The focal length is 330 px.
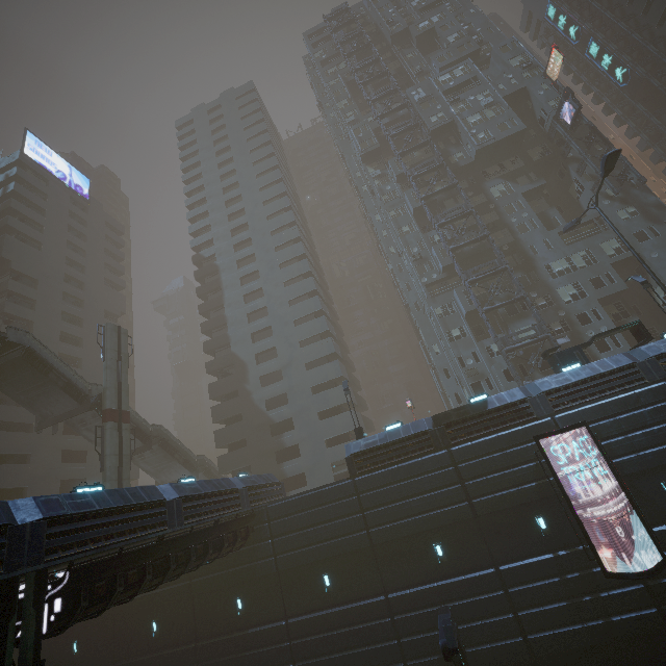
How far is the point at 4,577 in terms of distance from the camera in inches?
334

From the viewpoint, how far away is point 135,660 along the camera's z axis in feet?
66.9

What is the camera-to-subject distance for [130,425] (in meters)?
30.7

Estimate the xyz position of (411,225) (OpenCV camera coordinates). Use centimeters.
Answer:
(992, -1360, 4206)

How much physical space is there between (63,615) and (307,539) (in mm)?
12313

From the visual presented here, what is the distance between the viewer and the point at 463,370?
34312 millimetres

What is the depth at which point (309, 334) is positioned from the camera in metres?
40.7

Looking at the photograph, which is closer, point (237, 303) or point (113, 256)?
point (237, 303)

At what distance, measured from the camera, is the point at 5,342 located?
933 inches

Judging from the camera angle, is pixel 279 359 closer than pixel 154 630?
No

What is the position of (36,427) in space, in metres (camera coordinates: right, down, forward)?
(-25.05, 7.97, 28.17)

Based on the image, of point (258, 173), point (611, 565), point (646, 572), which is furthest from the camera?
point (258, 173)

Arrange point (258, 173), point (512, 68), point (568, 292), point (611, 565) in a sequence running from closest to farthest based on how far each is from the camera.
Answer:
1. point (611, 565)
2. point (568, 292)
3. point (512, 68)
4. point (258, 173)

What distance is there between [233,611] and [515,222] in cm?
4379

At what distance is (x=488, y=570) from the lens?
17.1 metres

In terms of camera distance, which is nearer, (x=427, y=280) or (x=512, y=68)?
(x=427, y=280)

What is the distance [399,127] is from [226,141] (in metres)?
30.9

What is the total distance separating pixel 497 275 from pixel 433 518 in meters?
26.2

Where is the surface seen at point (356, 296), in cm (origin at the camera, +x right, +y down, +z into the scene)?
(547, -863, 7775)

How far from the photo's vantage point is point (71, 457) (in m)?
35.9

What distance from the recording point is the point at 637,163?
6172cm

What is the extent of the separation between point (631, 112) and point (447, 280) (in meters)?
44.3

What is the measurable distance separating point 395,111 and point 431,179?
45.3 feet
